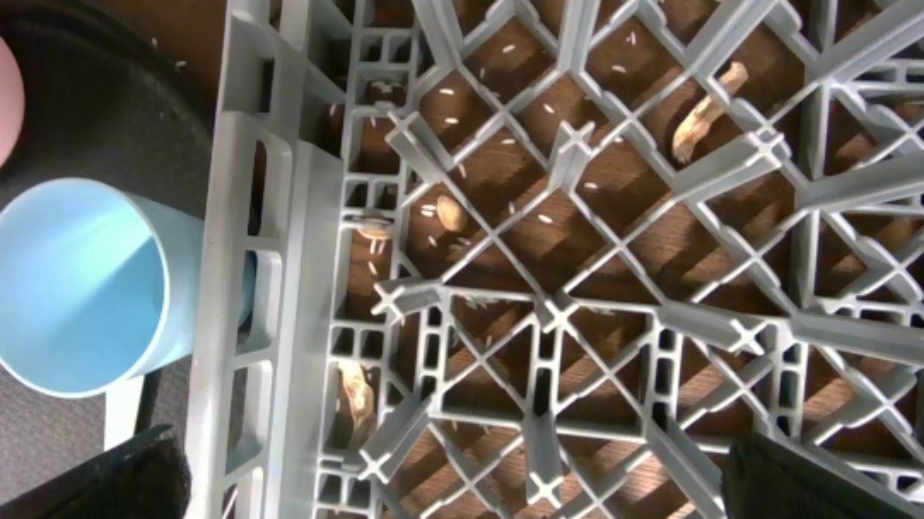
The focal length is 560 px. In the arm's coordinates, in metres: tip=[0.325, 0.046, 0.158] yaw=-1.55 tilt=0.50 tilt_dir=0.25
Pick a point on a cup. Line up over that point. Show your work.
Cup: pixel (89, 255)
Where the gripper would land: (490, 356)
Error right in the picture ≈ -0.168 m
Error up in the picture ≈ 0.043 m
Picture right, in the arm's axes = (cos(yaw), sin(yaw)) = (cos(-1.55), sin(-1.55)) = (0.021, -1.000)
Picture up, in the arm's axes = (-sin(yaw), cos(yaw)) = (1.000, 0.021)
Move = error right · picture right + error up · picture up = -0.168 · (0.021, -1.000) + 0.043 · (1.000, 0.021) = (0.039, 0.169) m
New position = tip + move = (0.325, 0.046) + (0.039, 0.169) = (0.364, 0.215) m
Length of the move = √(0.039² + 0.169²) = 0.173 m
Lined up already (within 0.02 m)? 0.173 ≥ 0.02, so no
